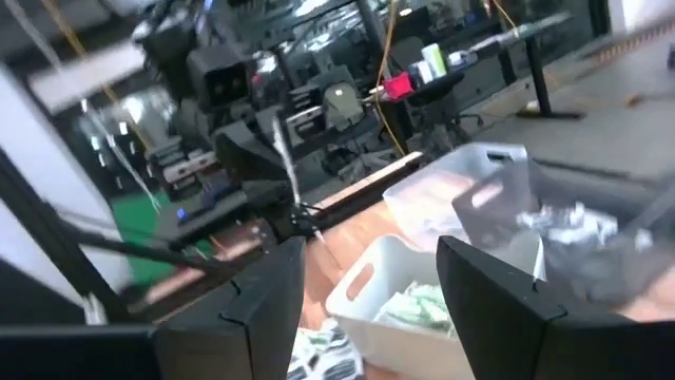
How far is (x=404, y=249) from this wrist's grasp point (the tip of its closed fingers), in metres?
0.332

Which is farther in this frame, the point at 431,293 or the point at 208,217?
the point at 208,217

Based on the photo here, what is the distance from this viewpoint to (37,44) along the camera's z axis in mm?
2762

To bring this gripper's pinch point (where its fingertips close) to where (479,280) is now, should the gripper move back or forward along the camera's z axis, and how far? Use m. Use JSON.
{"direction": "back", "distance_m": 0.031}

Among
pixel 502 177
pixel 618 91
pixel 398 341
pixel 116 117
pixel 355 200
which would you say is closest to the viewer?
pixel 398 341

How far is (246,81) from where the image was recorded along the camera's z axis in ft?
1.053

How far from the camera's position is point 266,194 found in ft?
2.230

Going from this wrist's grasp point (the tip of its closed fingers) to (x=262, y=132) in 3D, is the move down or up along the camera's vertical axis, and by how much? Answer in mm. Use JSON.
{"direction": "up", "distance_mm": 74}

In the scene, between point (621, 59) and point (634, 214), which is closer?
point (634, 214)

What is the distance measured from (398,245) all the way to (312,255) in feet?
0.877

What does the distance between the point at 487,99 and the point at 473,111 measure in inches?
12.56

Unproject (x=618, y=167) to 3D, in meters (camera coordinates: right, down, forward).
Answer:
(1.521, -0.132, 1.848)

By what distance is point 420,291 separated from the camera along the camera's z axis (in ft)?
1.293

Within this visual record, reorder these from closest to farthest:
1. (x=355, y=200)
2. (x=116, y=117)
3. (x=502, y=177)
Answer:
(x=502, y=177) → (x=355, y=200) → (x=116, y=117)

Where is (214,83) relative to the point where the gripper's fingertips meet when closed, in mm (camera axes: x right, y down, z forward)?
(-126, -115, 194)

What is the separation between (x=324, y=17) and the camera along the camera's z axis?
289.7cm

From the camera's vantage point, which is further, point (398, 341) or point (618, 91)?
point (618, 91)

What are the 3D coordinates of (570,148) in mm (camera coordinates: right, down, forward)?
(1521, -287, 2247)

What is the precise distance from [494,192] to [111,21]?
352.8 cm

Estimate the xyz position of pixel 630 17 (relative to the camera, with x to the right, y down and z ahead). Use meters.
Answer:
(3.072, -1.858, 3.591)

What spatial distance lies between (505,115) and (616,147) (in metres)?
1.389

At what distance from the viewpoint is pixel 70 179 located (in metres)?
2.920

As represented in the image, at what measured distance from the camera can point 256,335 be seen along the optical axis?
63 mm

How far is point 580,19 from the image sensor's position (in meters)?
3.680

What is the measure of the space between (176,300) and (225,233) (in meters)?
0.358

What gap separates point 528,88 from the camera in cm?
367.1

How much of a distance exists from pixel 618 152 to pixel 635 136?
0.214 meters
